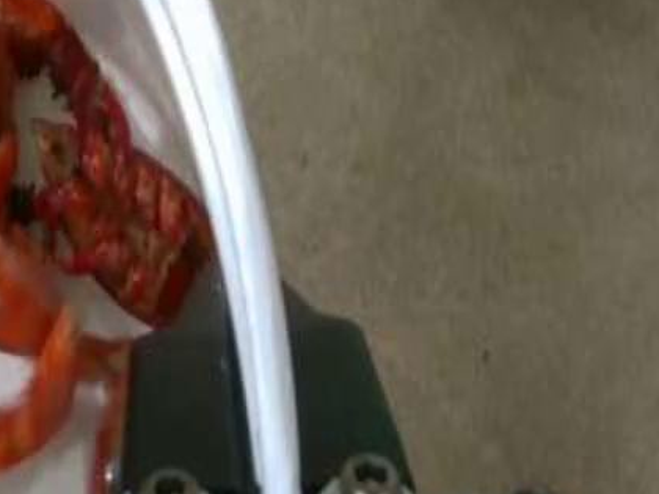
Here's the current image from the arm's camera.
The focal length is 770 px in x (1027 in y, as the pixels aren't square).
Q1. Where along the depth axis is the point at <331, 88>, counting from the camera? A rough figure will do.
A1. Roughly 30 in.

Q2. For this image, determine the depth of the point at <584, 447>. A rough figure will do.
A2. Roughly 27 in.

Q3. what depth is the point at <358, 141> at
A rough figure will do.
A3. Roughly 30 in.

